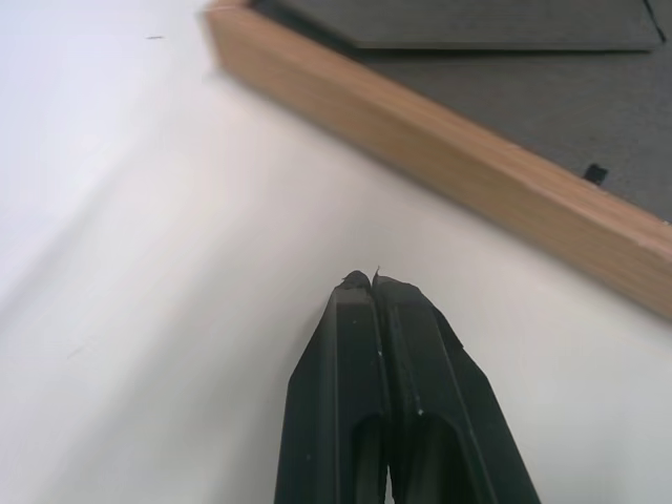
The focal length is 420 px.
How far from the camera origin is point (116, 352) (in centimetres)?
9.7

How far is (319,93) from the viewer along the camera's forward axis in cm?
11.0

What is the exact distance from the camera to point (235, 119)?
0.403 feet

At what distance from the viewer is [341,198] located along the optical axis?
116 mm

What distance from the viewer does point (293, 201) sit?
11.5 cm

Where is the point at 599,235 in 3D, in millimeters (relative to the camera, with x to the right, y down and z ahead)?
(62, -4, 97)

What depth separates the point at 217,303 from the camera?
10.2 centimetres

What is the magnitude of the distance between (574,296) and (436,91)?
0.217ft

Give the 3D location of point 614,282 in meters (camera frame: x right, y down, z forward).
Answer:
(0.071, 0.008, 0.104)

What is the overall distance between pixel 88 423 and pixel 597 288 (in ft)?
0.422

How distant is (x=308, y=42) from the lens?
0.355 feet

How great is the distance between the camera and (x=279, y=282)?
10.5 centimetres

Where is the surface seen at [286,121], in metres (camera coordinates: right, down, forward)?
(-0.015, -0.039, 0.123)

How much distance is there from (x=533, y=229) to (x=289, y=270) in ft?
0.207

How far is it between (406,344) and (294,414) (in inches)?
0.79

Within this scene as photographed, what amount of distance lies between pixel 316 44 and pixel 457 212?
59 millimetres

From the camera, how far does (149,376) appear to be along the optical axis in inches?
3.73

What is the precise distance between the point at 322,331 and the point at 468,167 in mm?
56
